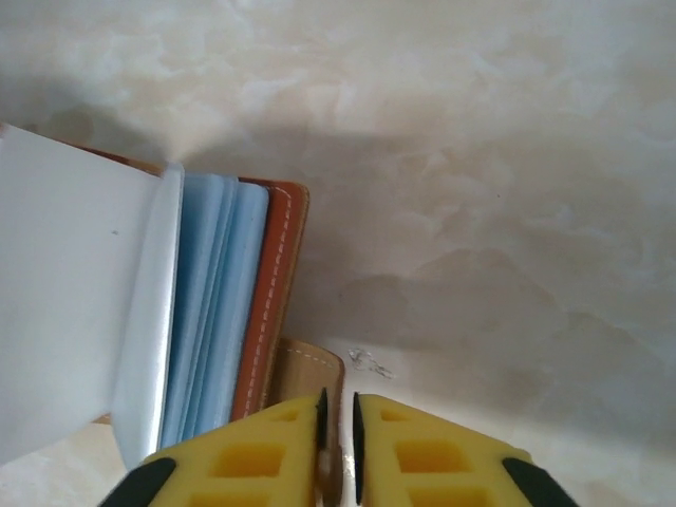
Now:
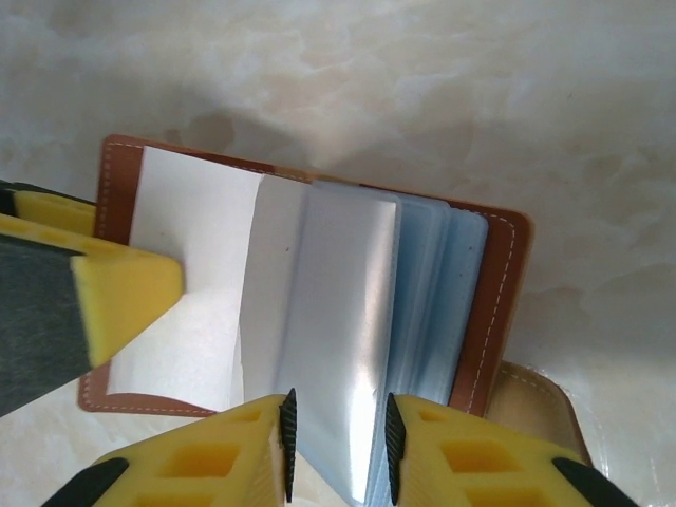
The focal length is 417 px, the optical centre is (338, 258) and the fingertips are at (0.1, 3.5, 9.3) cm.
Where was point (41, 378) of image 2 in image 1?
out of view
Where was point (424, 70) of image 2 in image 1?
[267, 76]
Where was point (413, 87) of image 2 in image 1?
[258, 91]
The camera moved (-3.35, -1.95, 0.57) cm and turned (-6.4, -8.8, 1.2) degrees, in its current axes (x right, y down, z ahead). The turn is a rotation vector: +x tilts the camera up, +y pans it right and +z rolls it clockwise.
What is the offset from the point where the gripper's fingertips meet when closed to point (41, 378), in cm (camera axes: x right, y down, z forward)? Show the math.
Same point in image 1: out of view, so can't triangulate
Depth by eye ≈ 11.8 cm
Right of the camera = (x - centre x) × depth / focal length = (41 - 338) × 11.8 / 417 = -8.4 cm
Down from the camera = (y - centre y) × depth / focal length = (378 - 258) × 11.8 / 417 = 3.4 cm
From the fingertips = (right, down, depth) - fingertips = (-8.4, 3.4, 11.8) - (0.1, 3.5, 9.3) = (-8.5, -0.1, 2.5) cm
Between the fingers? no
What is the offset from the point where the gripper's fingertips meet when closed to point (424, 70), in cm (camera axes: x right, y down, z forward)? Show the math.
Same point in image 1: (267, 76)
Lens distortion: small
Corrected for the turn = (267, 76) rotated by (6.4, 8.8, -1.2) degrees = (325, 22)
Parallax in x = 325 - 424 = -99 px
Pixels from centre = 325 - 338 = -13 px
Depth = (focal length × move right - pixels from centre × move ahead) / parallax = (417 × (-3.35) - (-13) × 0.57) / (-99) = (-1396.95 - (-7.41)) / (-99) = -1389.54 / (-99) = 14.0 cm
Right of the camera = (x - centre x) × depth / focal length = (424 - 338) × 14.0 / 417 = 2.9 cm
Down from the camera = (y - centre y) × depth / focal length = (70 - 258) × 14.0 / 417 = -6.3 cm
From the fingertips = (right, down, depth) - fingertips = (2.9, -6.3, 14.0) - (0.1, 3.5, 9.3) = (2.8, -9.8, 4.7) cm
Between the fingers? no
